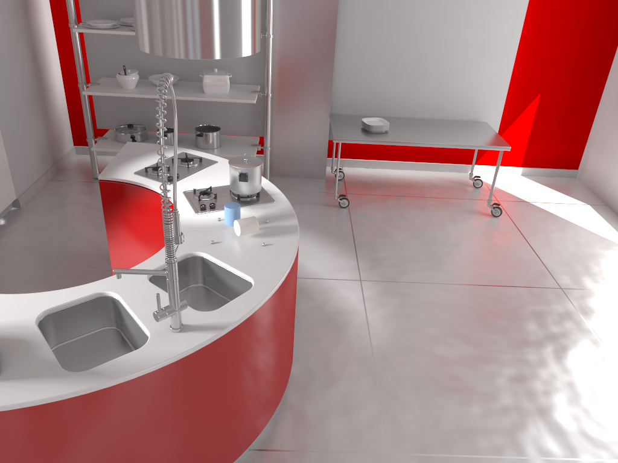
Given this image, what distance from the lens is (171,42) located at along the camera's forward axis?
8.29 ft

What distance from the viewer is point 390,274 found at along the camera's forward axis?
4023mm

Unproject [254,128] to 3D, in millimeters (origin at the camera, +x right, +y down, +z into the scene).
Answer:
(-538, -1030, 5328)

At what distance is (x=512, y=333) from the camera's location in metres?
3.49

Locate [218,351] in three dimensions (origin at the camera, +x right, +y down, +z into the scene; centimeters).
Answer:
(-34, 46, 204)

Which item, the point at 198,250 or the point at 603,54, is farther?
the point at 603,54

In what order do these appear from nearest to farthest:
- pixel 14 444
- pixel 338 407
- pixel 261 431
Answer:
pixel 14 444 < pixel 261 431 < pixel 338 407

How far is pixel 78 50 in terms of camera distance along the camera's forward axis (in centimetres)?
463

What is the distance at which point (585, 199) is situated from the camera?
5.44m

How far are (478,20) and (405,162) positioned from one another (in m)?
1.59

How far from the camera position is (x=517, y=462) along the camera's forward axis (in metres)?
2.62

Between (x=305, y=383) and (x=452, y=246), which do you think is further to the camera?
(x=452, y=246)

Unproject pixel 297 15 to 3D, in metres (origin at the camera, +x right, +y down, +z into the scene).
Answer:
(-0.10, -1.92, 4.76)

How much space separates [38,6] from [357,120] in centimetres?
307

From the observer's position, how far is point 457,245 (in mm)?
4474

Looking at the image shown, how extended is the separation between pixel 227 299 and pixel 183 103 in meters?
3.25

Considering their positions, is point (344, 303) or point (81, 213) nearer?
point (344, 303)

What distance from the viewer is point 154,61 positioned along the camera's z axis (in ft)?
16.4

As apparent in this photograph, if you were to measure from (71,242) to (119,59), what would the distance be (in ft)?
6.15

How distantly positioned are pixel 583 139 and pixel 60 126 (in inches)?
215

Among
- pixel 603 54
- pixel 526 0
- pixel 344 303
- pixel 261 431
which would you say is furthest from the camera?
pixel 603 54

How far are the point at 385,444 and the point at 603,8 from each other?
468 centimetres

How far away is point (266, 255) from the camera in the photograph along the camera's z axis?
2504mm
